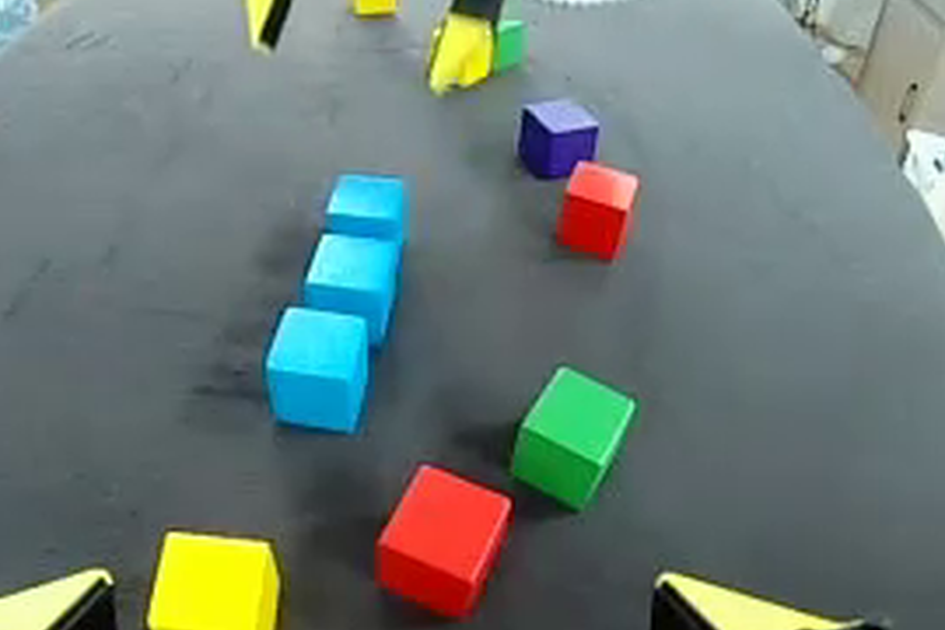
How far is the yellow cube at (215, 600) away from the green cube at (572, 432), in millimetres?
About 122 millimetres
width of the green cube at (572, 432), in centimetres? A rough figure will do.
About 3 centimetres
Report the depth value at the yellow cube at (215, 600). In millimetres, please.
About 188 millimetres
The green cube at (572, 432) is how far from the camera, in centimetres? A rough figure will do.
About 23 centimetres
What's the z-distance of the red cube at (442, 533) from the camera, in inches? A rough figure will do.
About 8 inches
